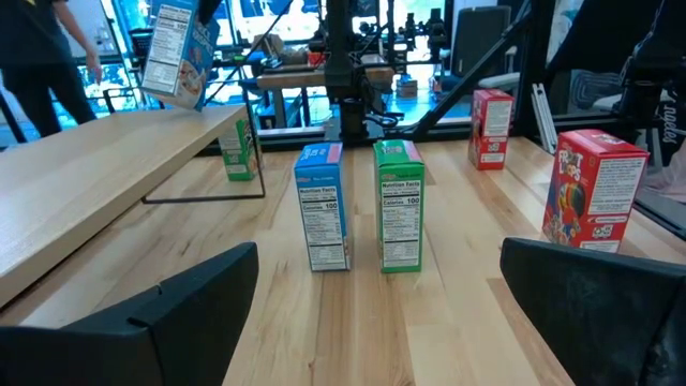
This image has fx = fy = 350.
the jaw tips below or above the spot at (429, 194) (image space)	below
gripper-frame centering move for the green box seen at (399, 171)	0.039 meters right, 0.033 meters down
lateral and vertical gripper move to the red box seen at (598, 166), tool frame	0.224 meters right, 0.027 meters down
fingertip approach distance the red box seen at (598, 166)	0.214 meters
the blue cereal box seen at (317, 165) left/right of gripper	left
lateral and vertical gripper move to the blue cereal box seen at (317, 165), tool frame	0.038 meters left, 0.031 meters down
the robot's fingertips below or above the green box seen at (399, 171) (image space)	below
